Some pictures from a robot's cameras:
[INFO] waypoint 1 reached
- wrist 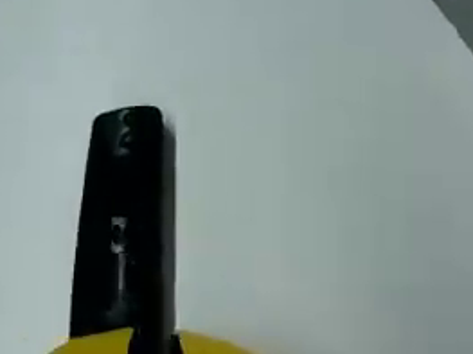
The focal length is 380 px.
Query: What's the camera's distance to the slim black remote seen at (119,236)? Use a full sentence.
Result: The image puts the slim black remote seen at (119,236) at a depth of 14.0cm.
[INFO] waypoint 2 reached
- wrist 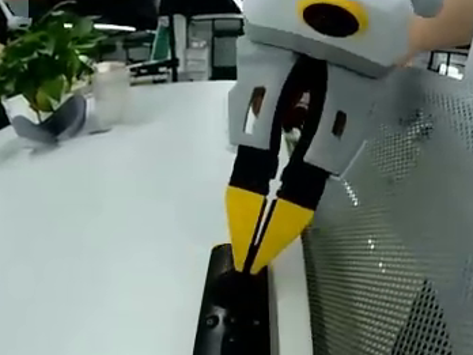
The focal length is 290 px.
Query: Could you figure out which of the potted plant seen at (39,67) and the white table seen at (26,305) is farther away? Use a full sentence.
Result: Checking the potted plant seen at (39,67) against the white table seen at (26,305), the farther from the camera turns out to be the potted plant.
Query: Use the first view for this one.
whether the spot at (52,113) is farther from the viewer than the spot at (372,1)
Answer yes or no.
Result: No
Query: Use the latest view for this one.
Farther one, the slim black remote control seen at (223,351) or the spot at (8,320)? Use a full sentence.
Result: Comparing the slim black remote control seen at (223,351) with the spot at (8,320), the object at greater depth is the spot at (8,320).
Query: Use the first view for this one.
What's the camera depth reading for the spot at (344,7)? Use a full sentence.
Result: In camera coordinates, the spot at (344,7) has a depth of 23.6cm.
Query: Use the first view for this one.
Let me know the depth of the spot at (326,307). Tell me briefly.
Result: The scene depth at the spot at (326,307) is 15.1cm.
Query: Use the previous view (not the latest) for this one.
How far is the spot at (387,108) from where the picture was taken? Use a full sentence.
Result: The distance from the camera to the spot at (387,108) is 19.7cm.
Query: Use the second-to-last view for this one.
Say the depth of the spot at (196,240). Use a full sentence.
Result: Along the camera's viewing axis, the spot at (196,240) is 16.6cm out.
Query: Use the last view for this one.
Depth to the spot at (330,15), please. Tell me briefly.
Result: The depth of the spot at (330,15) is 10.2cm.
